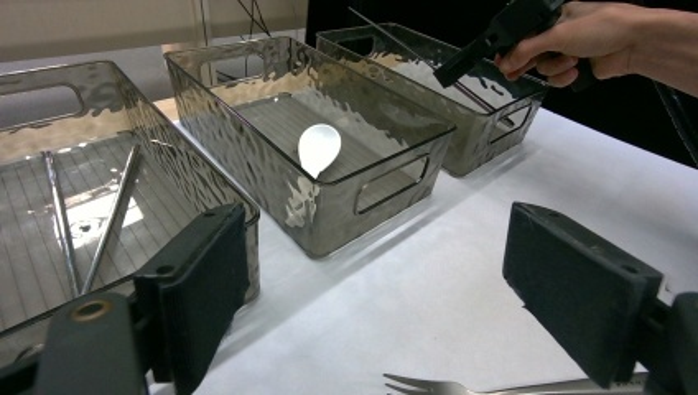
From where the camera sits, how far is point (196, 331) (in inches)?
2.75

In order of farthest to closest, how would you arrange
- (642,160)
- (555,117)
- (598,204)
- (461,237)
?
(555,117)
(642,160)
(598,204)
(461,237)

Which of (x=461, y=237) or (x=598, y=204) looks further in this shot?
(x=598, y=204)

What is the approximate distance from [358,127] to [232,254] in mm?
333

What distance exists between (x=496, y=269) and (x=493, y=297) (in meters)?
0.03

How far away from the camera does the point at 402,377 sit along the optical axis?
21.4 centimetres

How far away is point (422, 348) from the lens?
23.0 cm

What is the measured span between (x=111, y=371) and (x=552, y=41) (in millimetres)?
387

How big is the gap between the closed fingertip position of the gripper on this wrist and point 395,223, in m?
0.21

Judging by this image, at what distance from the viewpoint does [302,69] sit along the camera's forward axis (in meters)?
0.45

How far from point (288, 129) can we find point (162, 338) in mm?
366

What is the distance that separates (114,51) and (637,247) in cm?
163.8

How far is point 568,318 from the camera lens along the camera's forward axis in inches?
2.95

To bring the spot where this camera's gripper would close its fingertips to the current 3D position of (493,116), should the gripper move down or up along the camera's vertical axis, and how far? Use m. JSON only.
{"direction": "up", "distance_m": 0.084}

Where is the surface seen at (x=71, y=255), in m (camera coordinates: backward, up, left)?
(-0.247, -0.041, 0.193)

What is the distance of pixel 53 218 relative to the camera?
27.4cm

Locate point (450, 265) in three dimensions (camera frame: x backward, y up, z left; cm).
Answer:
(-28.7, -5.6, -8.3)

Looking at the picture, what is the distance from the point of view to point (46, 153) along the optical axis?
0.33 m

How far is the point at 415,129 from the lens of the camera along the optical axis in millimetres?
343

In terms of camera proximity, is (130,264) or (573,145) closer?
(130,264)

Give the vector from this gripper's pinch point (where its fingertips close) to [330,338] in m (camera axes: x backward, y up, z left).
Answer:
(-0.116, -0.084, 0.022)

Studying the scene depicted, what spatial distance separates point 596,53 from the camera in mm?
316

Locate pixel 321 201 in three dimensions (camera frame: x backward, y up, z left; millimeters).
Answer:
(-233, -3, 17)

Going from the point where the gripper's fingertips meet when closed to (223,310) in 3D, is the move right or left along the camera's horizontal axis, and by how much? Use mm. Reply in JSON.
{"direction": "left", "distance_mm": 39}

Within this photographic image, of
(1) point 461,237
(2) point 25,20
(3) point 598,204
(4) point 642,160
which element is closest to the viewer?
(1) point 461,237

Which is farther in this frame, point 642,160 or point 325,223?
point 642,160

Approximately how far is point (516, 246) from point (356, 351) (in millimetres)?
163
